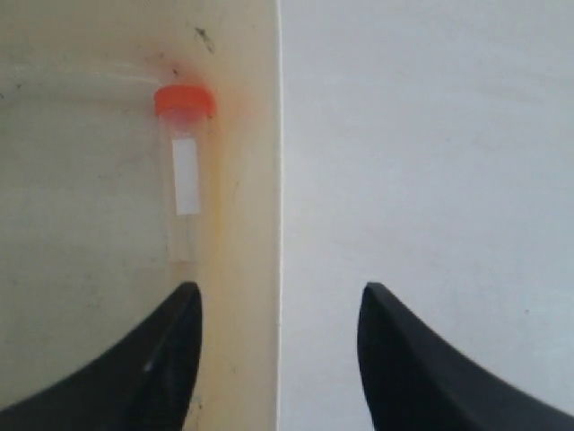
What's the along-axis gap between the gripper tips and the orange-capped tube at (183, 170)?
17.6 cm from the fingertips.
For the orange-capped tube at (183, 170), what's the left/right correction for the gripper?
6.4 cm left to line up with the orange-capped tube at (183, 170).
